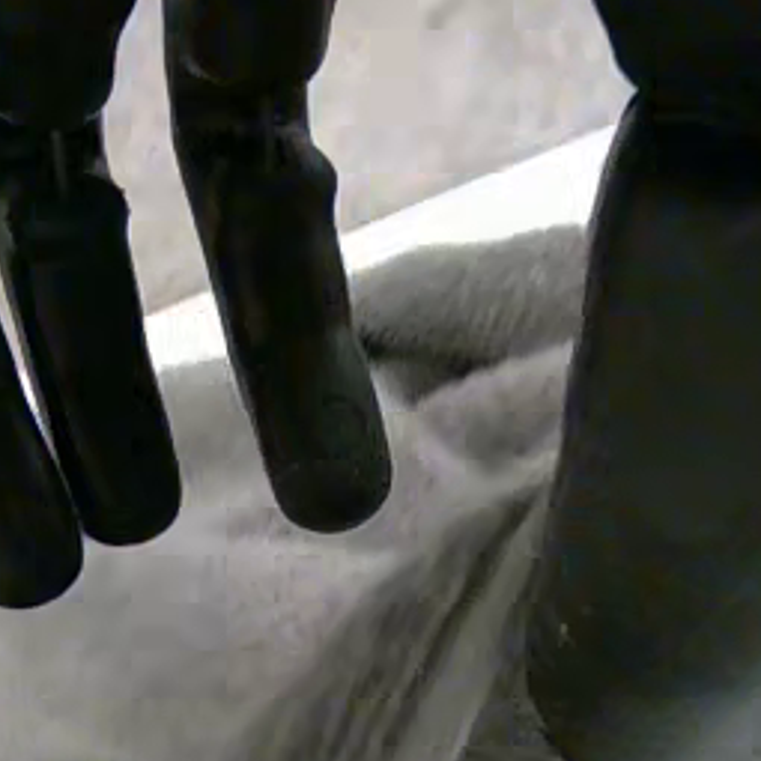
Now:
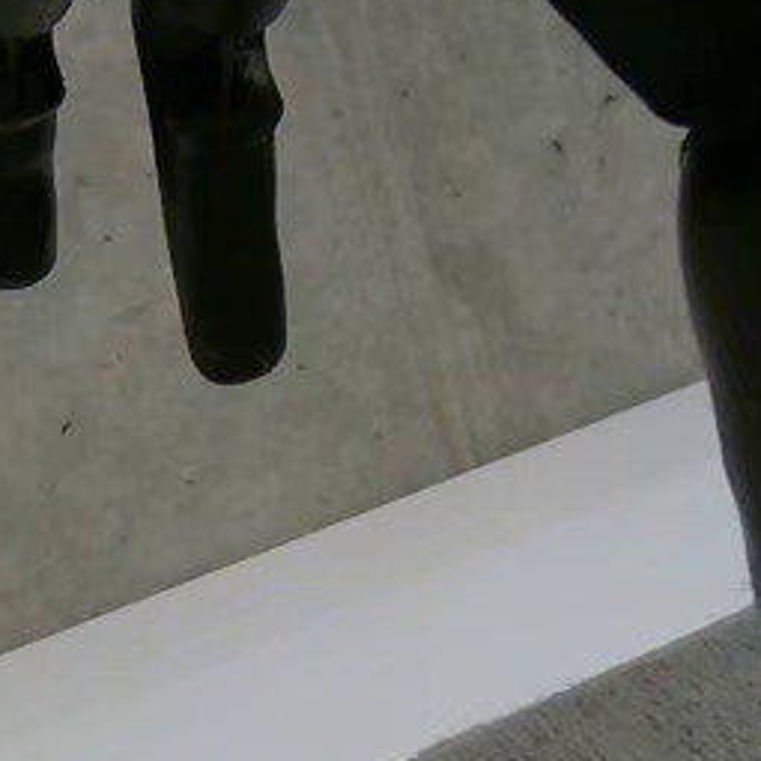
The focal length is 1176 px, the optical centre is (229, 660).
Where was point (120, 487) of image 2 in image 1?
out of view
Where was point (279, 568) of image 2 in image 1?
out of view
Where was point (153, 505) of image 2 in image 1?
out of view
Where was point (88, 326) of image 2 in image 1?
out of view
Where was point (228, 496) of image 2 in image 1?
out of view
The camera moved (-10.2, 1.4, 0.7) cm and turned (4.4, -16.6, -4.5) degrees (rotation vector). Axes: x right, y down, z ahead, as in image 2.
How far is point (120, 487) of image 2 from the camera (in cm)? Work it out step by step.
In image 1: out of view, so can't triangulate
Depth ≈ 62.2 cm
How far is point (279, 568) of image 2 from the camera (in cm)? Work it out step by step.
In image 1: out of view, so can't triangulate
Depth ≈ 61.0 cm
